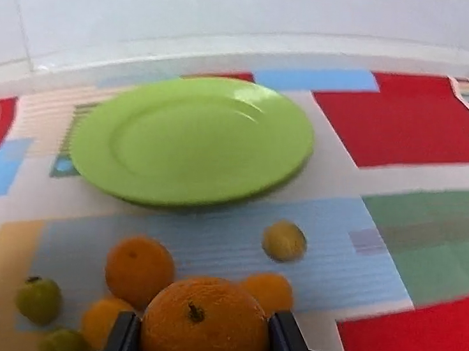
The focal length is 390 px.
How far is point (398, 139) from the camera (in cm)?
36.3
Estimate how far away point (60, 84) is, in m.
0.444
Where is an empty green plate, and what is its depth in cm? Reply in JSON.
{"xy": [193, 141], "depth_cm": 36.0}
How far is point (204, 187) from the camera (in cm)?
29.8
